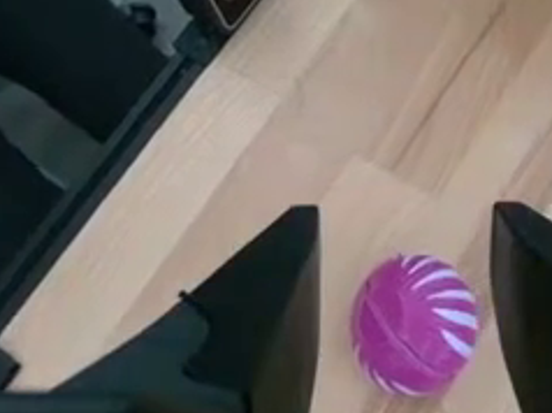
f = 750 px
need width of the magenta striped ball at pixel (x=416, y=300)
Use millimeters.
I'd estimate 50 millimeters.
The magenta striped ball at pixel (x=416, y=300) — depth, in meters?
Somewhere near 0.291 meters.
